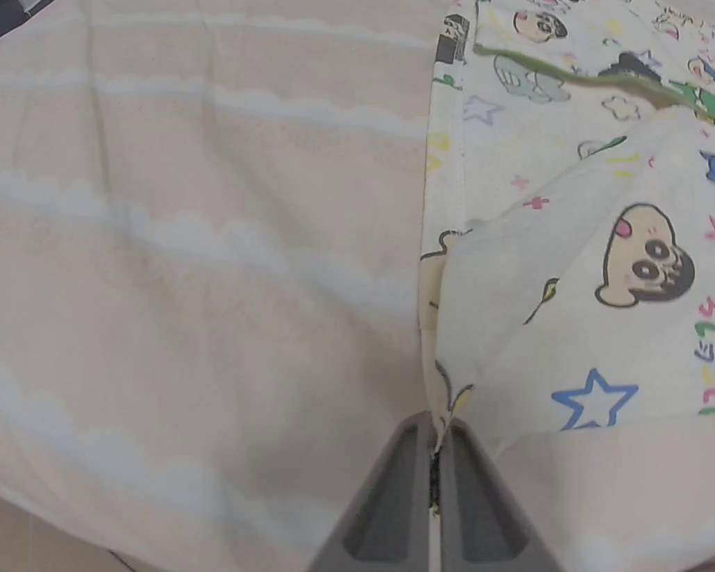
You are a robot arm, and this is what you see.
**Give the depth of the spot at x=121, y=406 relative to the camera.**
10.2 centimeters

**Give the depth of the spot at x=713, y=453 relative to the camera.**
8.2 centimeters

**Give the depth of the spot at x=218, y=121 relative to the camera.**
15.1 centimeters

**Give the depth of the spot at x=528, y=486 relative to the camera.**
8.9 centimeters

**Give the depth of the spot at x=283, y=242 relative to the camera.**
12.3 centimeters

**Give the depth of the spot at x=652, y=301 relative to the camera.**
9.1 centimeters

